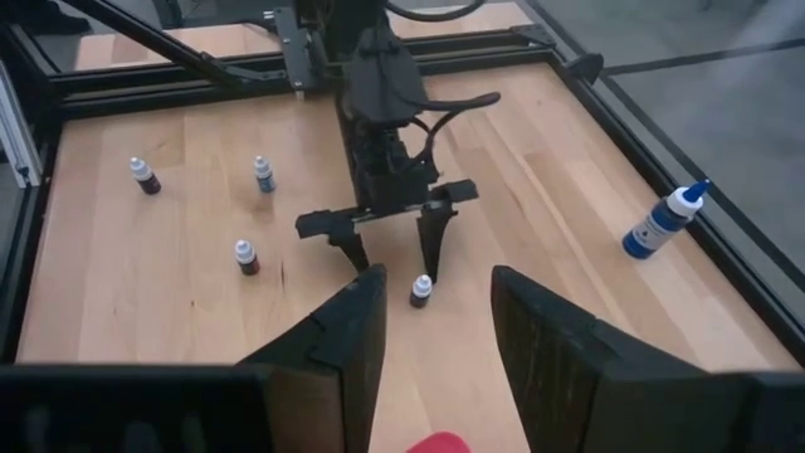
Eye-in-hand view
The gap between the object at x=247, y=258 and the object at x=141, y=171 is 0.148 metres.
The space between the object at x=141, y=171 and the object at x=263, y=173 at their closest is 0.111 metres.
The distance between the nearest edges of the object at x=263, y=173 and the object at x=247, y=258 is 0.095 metres.
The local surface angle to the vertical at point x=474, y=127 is 90 degrees.
